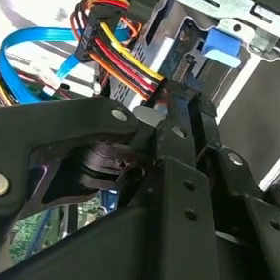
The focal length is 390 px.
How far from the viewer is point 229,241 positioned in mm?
91

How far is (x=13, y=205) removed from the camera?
2.71 inches

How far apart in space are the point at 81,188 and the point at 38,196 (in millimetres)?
16

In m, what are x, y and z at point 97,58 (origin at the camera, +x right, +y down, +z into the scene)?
(-0.018, -0.035, 0.168)

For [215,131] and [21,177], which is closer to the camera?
[21,177]

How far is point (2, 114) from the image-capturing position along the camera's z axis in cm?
8.7

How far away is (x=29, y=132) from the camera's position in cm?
8.6

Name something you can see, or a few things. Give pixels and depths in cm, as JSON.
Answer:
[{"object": "disk", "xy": [221, 44], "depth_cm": 16.5}]

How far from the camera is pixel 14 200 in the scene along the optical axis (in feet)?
0.229

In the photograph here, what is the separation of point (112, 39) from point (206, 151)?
66 millimetres

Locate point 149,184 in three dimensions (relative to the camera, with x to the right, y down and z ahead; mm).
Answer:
(2, 11, 96)

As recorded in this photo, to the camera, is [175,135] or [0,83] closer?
[175,135]

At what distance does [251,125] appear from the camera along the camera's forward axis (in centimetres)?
26.3

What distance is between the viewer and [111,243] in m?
0.076

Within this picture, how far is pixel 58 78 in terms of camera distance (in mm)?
266

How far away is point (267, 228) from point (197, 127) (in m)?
0.058

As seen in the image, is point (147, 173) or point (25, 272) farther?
point (147, 173)

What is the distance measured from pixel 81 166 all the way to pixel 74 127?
0.065ft
